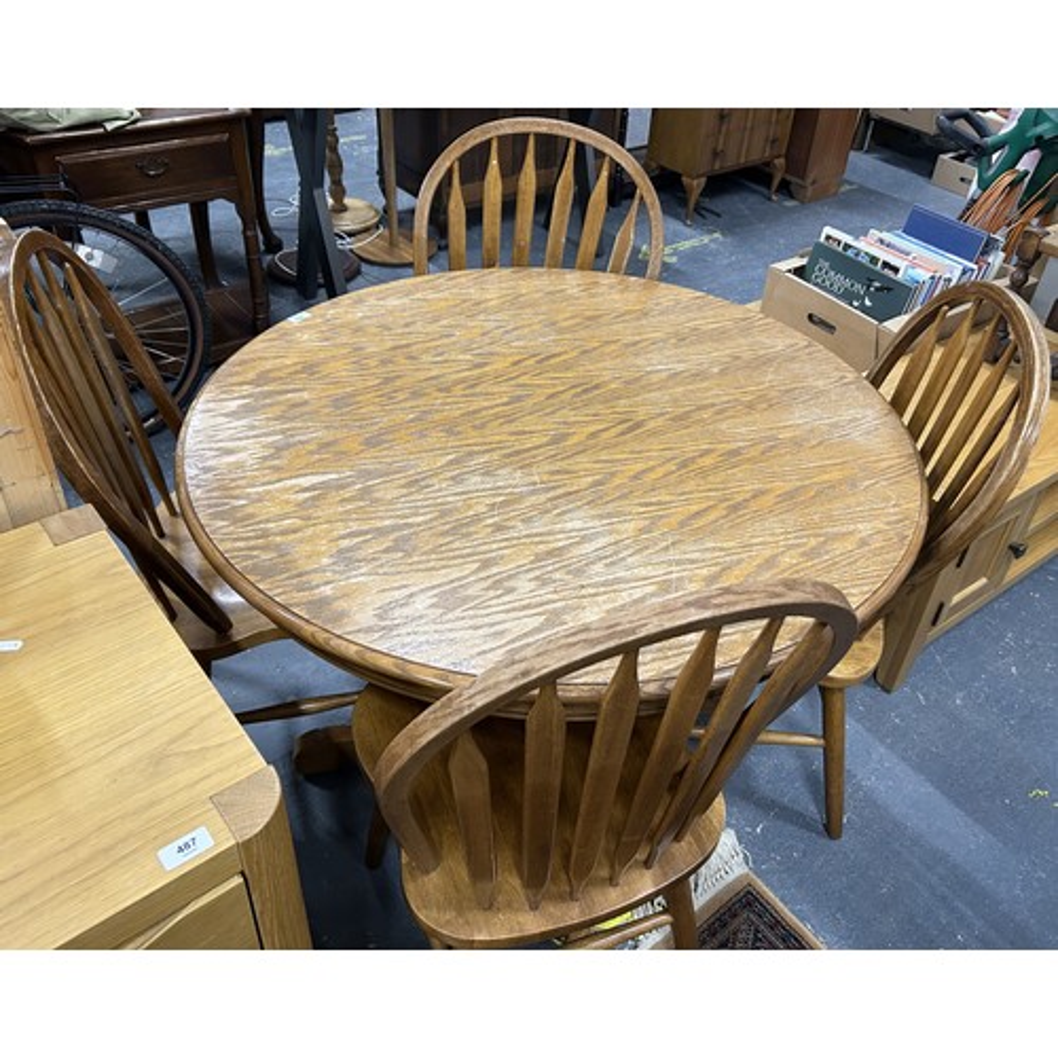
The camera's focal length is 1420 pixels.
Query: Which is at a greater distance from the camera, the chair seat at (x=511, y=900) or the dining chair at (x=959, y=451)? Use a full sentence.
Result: Of the pair the chair seat at (x=511, y=900) and the dining chair at (x=959, y=451), the one farther out is the dining chair.
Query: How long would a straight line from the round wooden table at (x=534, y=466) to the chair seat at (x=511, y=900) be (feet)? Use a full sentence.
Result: The straight-line distance between the round wooden table at (x=534, y=466) and the chair seat at (x=511, y=900) is 1.7 feet.
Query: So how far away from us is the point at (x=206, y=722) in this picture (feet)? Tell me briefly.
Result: The point at (x=206, y=722) is at a depth of 4.7 feet.
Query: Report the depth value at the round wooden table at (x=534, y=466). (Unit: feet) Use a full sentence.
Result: Relative to the camera, the round wooden table at (x=534, y=466) sits at a depth of 5.8 feet.
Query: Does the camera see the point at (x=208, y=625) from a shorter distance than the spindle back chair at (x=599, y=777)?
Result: no
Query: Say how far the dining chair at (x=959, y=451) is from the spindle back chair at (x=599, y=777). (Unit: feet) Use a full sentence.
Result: The straight-line distance between the dining chair at (x=959, y=451) and the spindle back chair at (x=599, y=777) is 2.6 feet.
